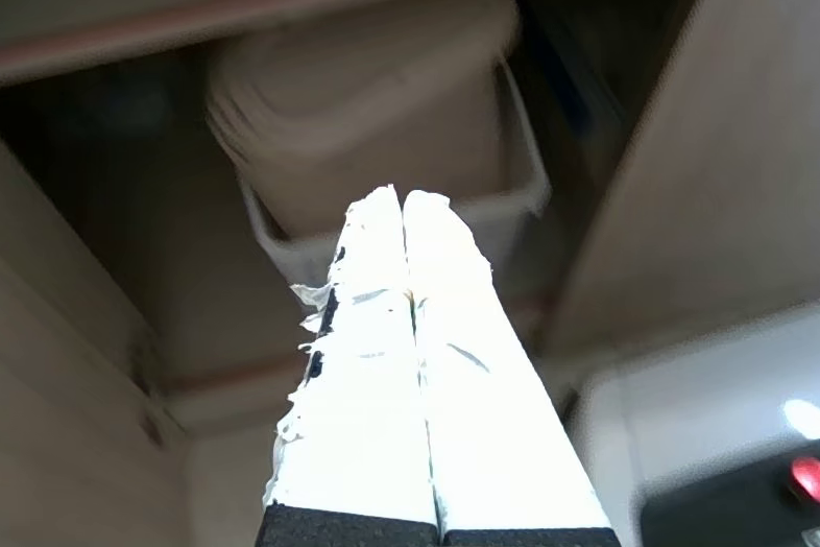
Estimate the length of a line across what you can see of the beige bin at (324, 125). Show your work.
Actual size ≈ 21.6 cm
Opposite edges: (224, 149), (495, 84)
Size in pixels = √((495 - 224)² + (149 - 84)²) = 279 px
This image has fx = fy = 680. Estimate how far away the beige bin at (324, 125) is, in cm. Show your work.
Distance from the camera = focal length × actual size / size in pixels = 680 × 21.6 / 279 = 52.6 cm
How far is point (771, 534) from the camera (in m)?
0.466
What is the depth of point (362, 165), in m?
0.519
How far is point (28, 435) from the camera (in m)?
0.384
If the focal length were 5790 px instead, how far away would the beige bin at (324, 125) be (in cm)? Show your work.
Distance from the camera = focal length × actual size / size in pixels = 5790 × 21.6 / 279 = 448.3 cm
